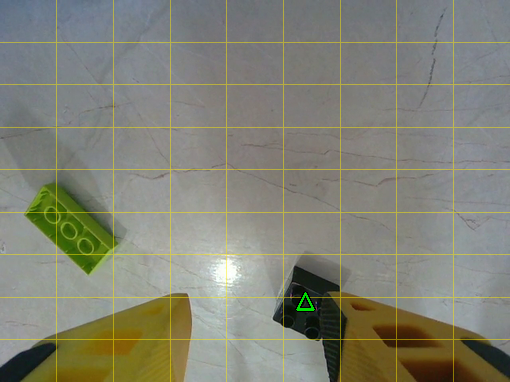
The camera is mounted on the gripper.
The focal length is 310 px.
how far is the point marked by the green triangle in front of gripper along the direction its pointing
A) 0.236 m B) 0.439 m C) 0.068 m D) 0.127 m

C

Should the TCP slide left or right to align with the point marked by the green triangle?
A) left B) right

B

